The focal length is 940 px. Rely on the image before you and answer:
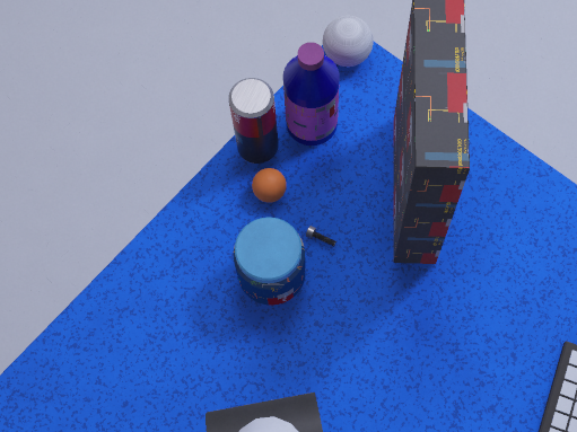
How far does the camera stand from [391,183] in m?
1.183

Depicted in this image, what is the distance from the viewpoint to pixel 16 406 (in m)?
1.094

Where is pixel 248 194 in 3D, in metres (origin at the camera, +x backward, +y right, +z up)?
(-1.183, -0.050, 0.027)

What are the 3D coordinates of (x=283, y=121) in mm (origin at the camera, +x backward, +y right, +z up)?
(-1220, -6, 124)

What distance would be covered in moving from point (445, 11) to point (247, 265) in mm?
350

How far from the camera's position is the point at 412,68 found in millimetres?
939

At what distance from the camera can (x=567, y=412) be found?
1.054m

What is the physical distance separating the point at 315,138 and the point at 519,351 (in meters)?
0.363

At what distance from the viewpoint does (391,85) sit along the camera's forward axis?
4.051ft

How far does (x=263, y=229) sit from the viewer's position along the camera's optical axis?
1063 mm

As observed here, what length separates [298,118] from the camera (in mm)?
1145

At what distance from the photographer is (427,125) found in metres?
0.896

